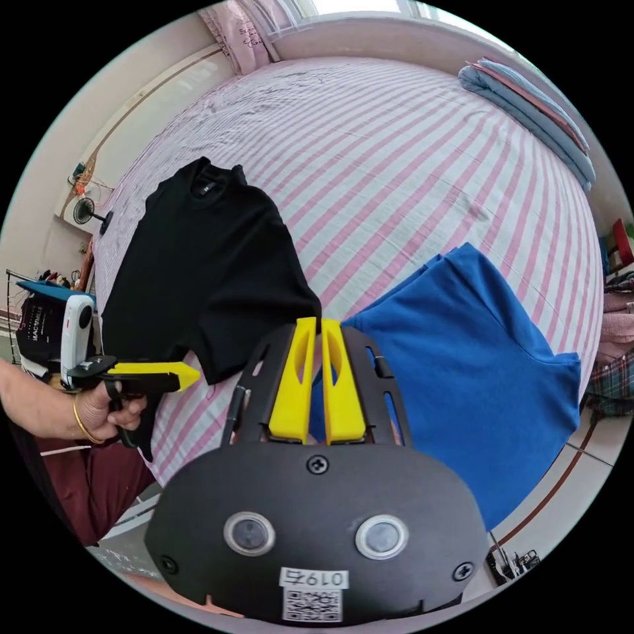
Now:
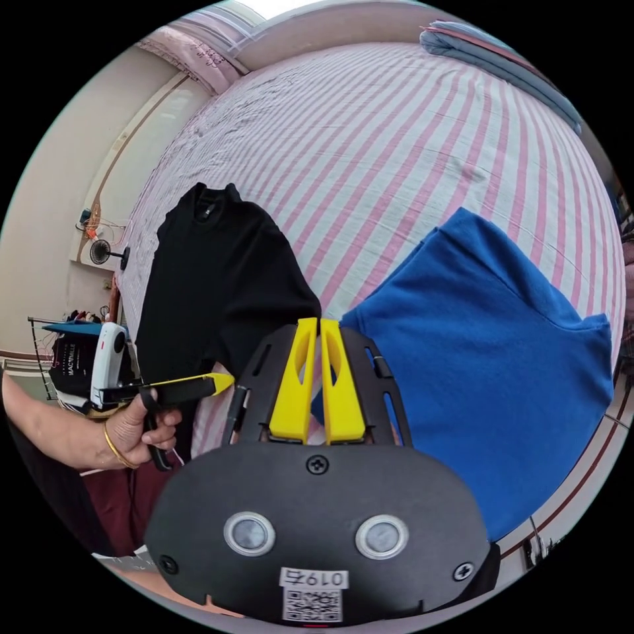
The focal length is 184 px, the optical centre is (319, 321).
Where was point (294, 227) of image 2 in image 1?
[300, 224]
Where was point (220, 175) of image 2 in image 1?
[228, 154]
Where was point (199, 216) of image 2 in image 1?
[195, 191]
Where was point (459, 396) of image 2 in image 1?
[442, 410]
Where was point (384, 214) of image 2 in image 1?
[393, 231]
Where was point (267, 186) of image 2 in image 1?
[277, 176]
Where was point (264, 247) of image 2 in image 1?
[265, 238]
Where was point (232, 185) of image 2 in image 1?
[239, 167]
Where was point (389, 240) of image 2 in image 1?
[393, 257]
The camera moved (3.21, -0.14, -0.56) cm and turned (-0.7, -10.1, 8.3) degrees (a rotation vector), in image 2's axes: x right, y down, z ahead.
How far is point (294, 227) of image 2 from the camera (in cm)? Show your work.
Same point in image 1: (300, 224)
Lens distortion: too large to triangulate
Depth ~ 25.3 cm
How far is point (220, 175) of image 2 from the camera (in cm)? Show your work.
Same point in image 1: (228, 154)
Lens distortion: too large to triangulate
Depth ~ 36.6 cm
